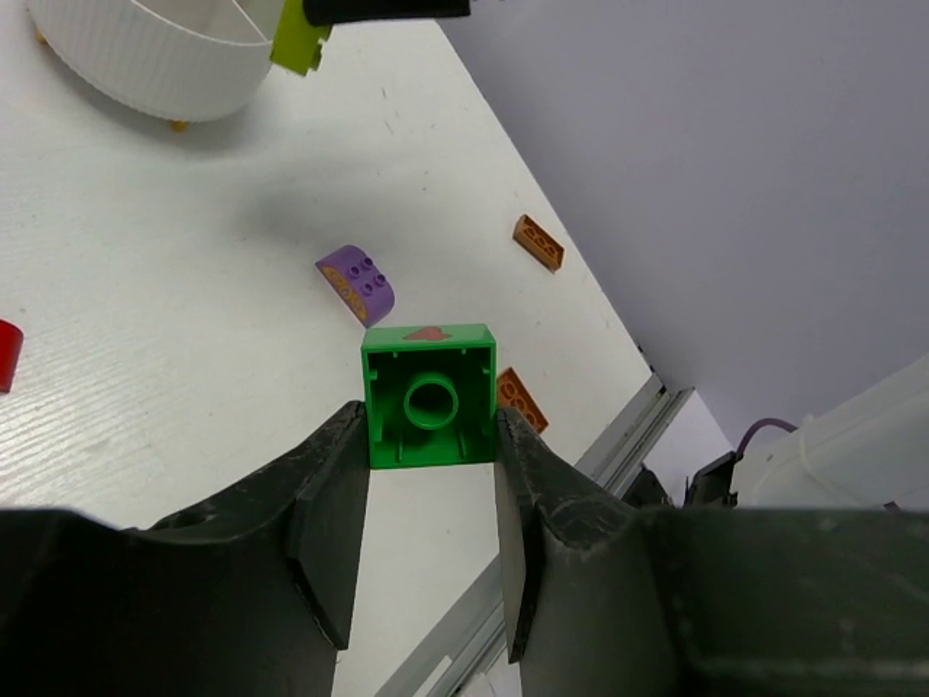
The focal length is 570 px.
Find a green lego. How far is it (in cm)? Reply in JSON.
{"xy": [430, 376], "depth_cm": 14.1}
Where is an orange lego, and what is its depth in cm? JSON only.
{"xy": [530, 235], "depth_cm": 61.2}
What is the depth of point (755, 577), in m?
0.031
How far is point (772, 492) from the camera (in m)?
0.389
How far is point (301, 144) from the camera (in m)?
0.470
